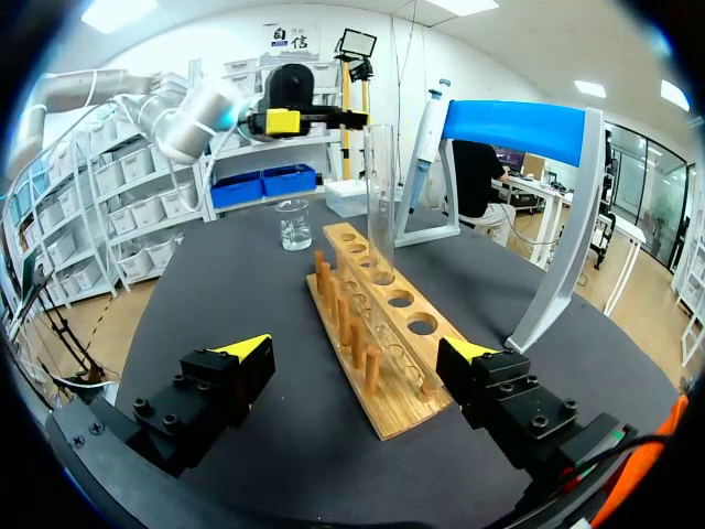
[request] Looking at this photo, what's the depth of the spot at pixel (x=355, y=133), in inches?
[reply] 84.9in
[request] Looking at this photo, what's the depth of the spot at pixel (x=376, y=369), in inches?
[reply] 6.0in
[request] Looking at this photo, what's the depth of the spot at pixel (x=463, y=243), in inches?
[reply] 17.2in
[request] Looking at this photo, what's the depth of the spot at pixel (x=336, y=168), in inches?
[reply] 89.2in
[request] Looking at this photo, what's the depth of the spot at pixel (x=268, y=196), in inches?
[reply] 65.6in
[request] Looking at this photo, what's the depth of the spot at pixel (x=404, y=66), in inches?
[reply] 78.6in
